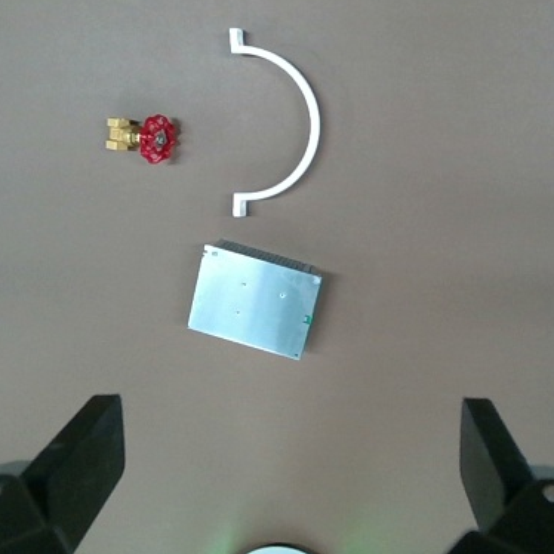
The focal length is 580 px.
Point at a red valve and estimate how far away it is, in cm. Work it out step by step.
Position in the image: (156, 135)
Edge pixels: (158, 114), (158, 162)
Apparent size = 162 - 114 = 48 px
True size ≈ 5.0 cm
Depth = focal length * true size / apparent size = 580 * 5.0 / 48 = 60.4 cm
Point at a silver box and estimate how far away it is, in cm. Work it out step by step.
Position in the image: (255, 295)
Edge pixels: (198, 281), (313, 315)
Apparent size = sqrt((313 - 198)^2 + (315 - 281)^2) = 120 px
True size ≈ 13.0 cm
Depth = focal length * true size / apparent size = 580 * 13.0 / 120 = 62.8 cm
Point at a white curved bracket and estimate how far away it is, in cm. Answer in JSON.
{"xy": [239, 46], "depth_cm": 59.6}
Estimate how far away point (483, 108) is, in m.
0.599
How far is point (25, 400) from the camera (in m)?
0.706
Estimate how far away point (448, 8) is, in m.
0.587
